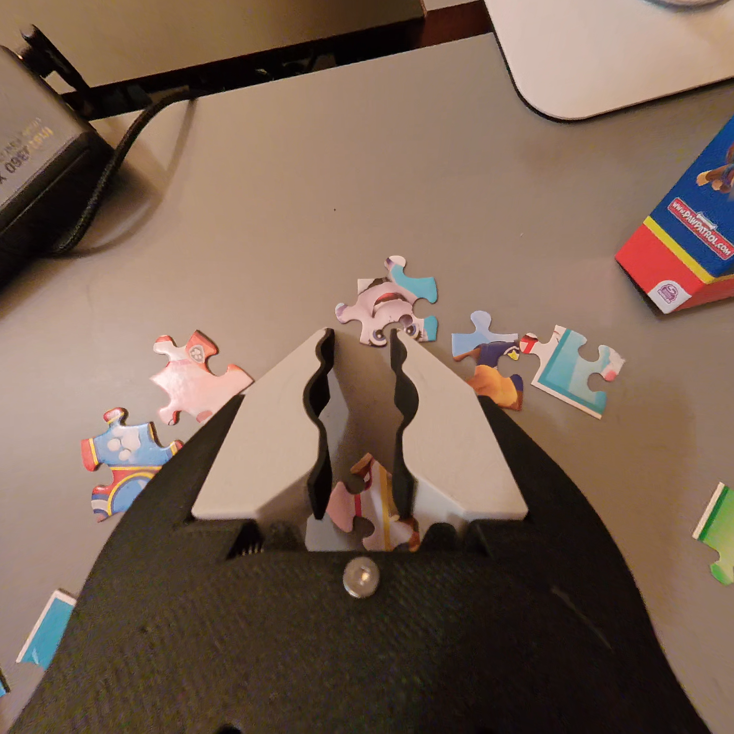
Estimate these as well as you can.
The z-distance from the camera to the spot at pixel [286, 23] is 0.170 m.
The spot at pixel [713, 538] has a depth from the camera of 0.146 m.
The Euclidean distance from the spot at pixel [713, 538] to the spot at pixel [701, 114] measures 0.220 m.
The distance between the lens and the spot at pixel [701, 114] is 0.168 m.
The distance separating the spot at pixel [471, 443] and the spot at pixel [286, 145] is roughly 0.175 m.
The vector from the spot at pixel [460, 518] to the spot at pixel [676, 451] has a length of 0.157 m.
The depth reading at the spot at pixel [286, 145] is 0.163 m.
